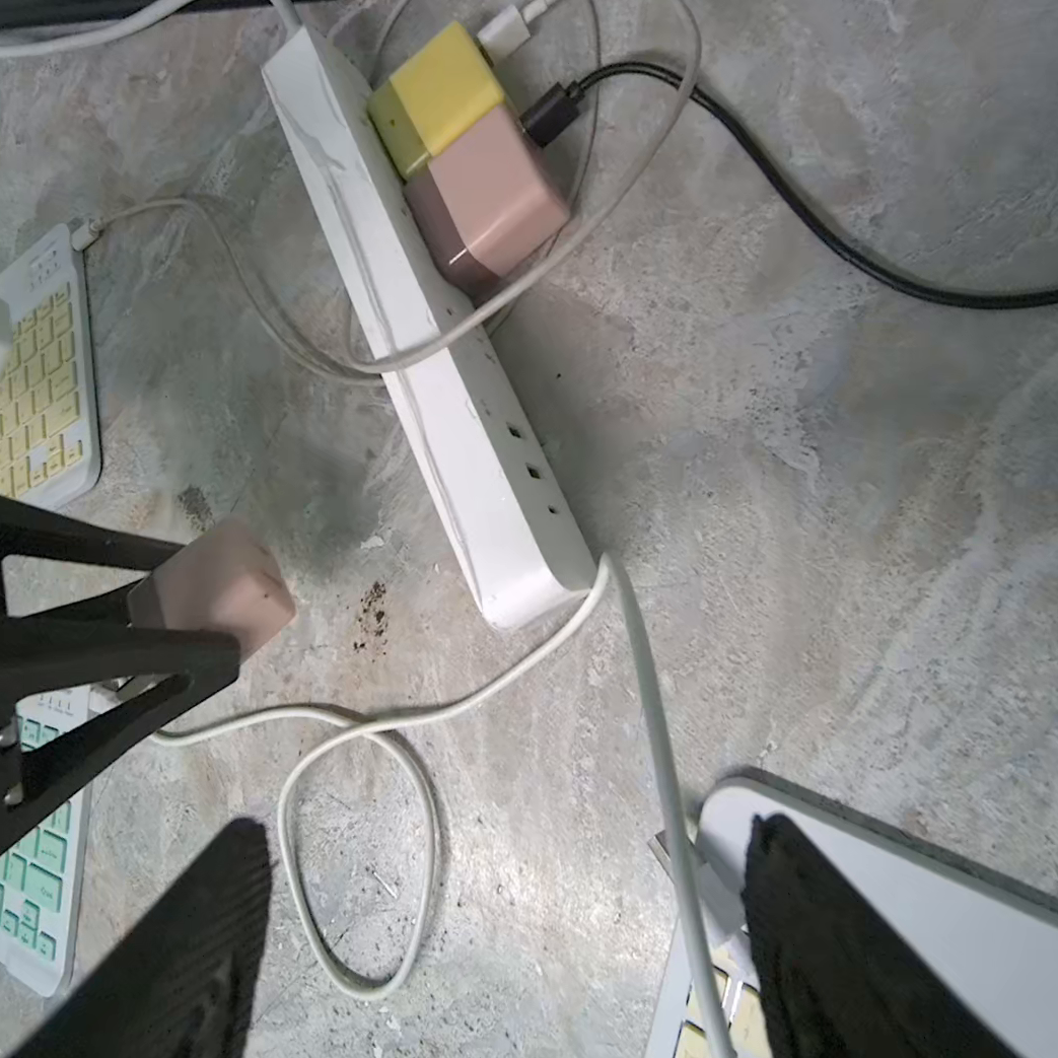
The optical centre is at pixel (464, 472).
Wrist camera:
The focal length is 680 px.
- Give three numbers, x, y, z, in mm: the position of the power strip relative to the camera, with axes x right, y down, z forward.
= (-4, -3, 197)
